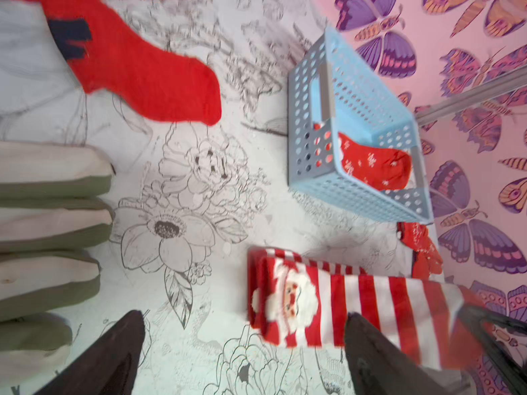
What side-to-side motion aligns the claw with the sock located at (165, 84)? No need to be exact.
left 3 inches
How far must the jaws travel forward to reach the level of the sock located at (165, 84)? No need to be exact.
about 8 inches
What's the distance from the claw tips to the basket located at (351, 99)? No need to be exact.
about 17 inches
